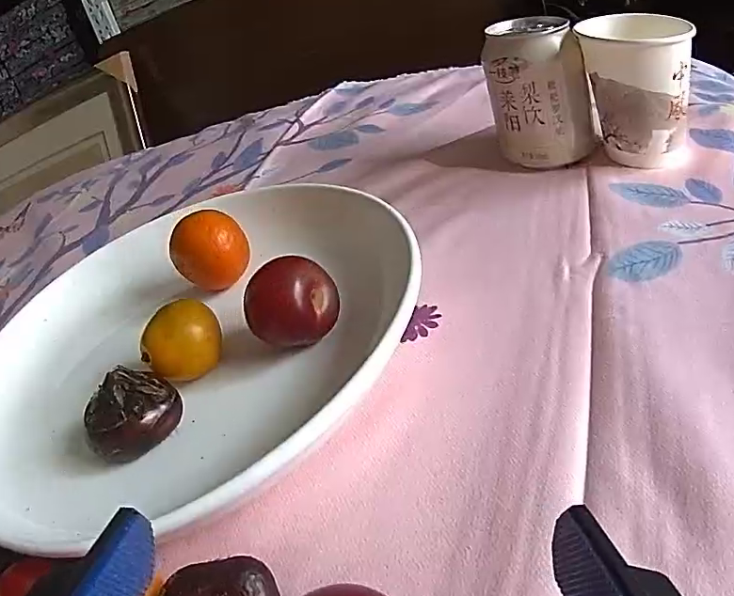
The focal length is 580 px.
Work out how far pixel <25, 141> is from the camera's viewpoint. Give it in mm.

1198 mm, roughly.

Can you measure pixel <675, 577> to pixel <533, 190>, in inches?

My estimate is 9.6 in.

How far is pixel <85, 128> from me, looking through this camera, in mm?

It's about 1171 mm away.

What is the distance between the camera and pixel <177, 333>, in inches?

Depth: 9.5 in.

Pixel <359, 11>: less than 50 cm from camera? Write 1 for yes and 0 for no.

0

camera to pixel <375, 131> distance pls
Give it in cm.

The depth is 46.9 cm.

